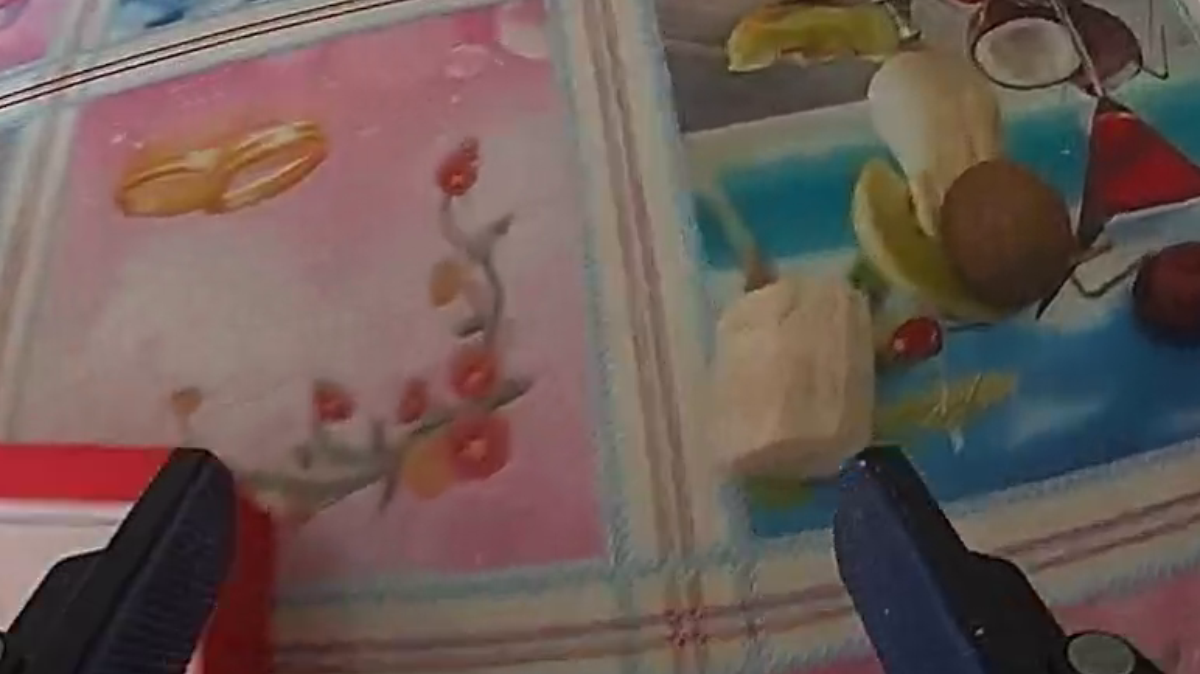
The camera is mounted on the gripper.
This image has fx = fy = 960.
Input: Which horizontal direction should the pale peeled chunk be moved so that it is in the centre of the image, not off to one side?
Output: left
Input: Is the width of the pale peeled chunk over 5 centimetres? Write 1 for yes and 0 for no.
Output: 0
